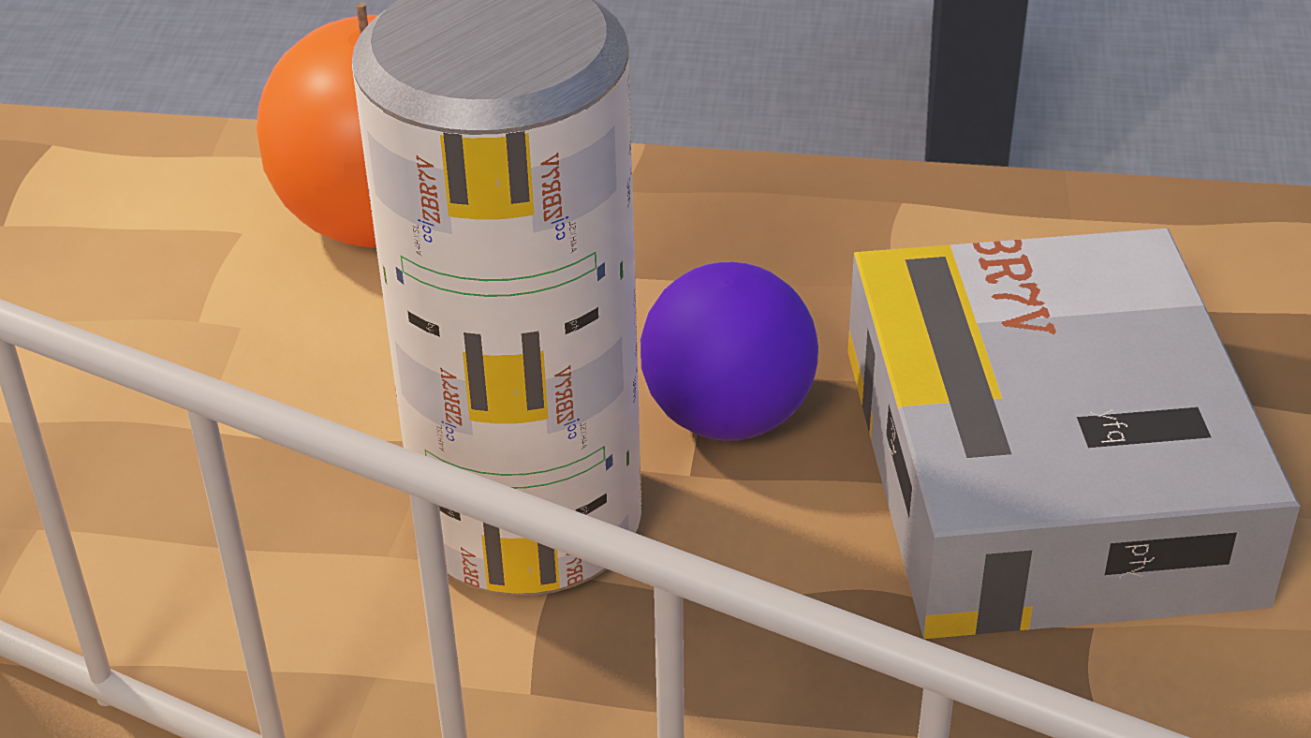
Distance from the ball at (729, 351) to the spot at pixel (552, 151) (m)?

0.103 meters

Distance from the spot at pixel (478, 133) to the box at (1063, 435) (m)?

0.155 meters

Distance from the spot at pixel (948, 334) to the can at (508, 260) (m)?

0.127 meters

